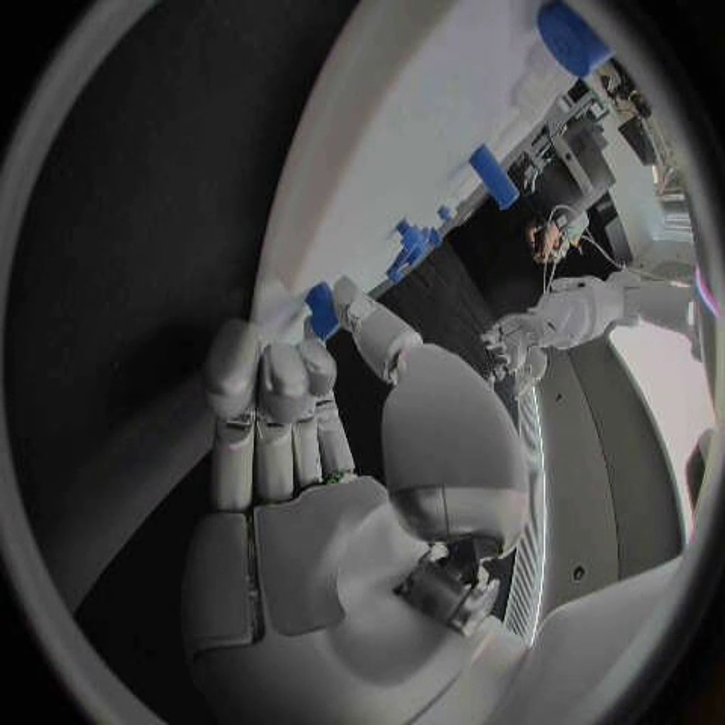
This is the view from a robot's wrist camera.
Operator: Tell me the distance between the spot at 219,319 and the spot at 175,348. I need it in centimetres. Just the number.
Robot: 2.3
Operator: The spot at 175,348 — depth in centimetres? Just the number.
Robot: 6.3
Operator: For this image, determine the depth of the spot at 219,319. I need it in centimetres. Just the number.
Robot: 7.9
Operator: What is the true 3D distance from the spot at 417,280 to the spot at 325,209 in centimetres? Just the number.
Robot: 146.6
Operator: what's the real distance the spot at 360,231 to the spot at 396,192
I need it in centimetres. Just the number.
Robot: 2.0
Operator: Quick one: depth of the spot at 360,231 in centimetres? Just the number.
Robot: 7.9
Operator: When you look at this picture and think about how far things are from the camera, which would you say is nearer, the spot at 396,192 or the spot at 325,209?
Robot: spot at 325,209
